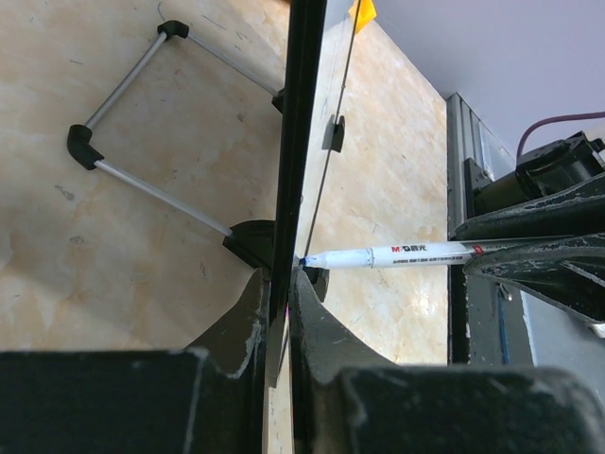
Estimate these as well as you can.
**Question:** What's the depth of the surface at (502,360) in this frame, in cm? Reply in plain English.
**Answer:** The camera is separated from the surface at (502,360) by 41 cm.

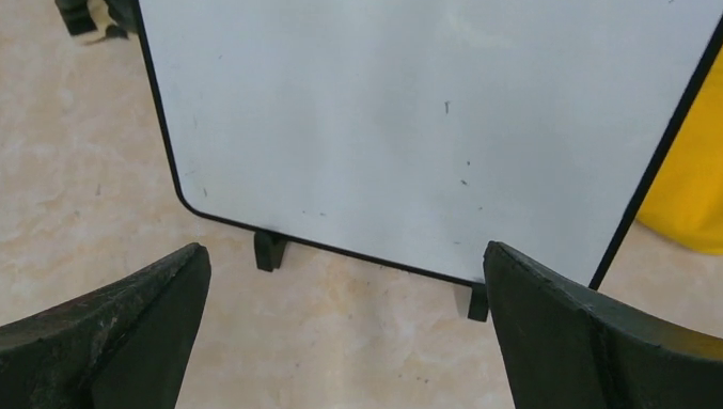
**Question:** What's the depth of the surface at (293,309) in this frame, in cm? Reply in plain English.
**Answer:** The camera is separated from the surface at (293,309) by 35 cm.

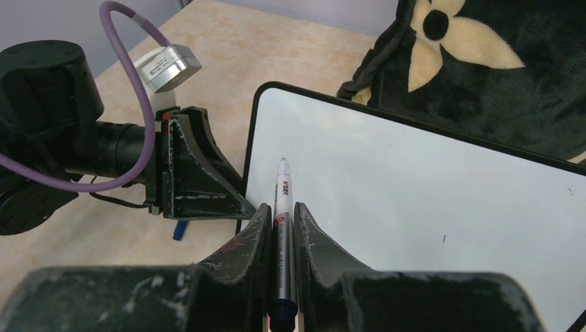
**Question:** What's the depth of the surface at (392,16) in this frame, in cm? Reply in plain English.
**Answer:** The camera is separated from the surface at (392,16) by 58 cm.

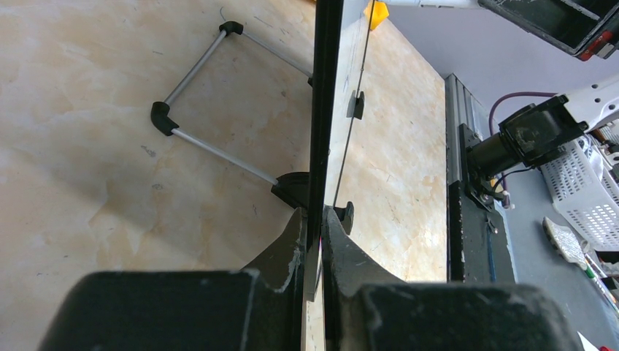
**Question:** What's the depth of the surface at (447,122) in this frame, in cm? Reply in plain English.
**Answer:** The camera is separated from the surface at (447,122) by 61 cm.

